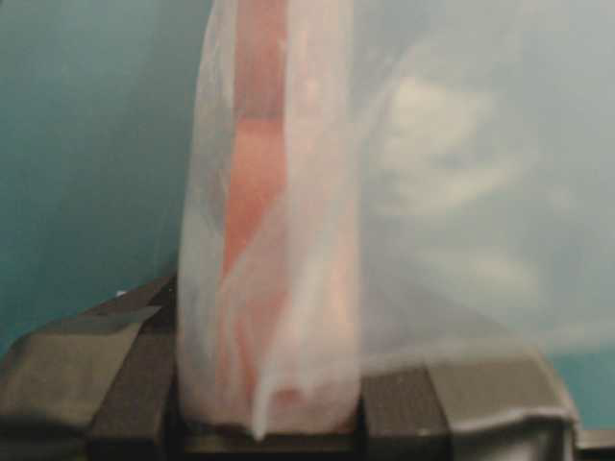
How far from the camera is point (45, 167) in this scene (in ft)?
0.403

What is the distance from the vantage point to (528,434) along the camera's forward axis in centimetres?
7.6

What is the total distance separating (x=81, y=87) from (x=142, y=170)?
0.021 m

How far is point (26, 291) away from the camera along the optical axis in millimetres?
123

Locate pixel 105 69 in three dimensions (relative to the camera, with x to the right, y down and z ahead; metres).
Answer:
(-0.039, -0.032, 0.124)

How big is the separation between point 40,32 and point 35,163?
0.026 metres

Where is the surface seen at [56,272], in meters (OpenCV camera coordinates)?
(-0.049, 0.009, 0.123)

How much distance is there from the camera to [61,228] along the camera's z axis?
0.123 metres

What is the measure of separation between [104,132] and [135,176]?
0.011 m

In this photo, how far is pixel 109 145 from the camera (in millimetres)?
124

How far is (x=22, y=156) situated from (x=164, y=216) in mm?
31

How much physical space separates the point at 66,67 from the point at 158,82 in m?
0.018

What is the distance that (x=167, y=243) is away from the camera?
0.125 m

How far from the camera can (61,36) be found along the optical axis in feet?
0.402

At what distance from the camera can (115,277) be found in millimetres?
126

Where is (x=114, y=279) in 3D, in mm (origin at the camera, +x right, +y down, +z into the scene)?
(-37, 11, 126)

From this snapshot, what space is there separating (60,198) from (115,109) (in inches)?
0.83

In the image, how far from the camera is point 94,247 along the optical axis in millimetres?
124
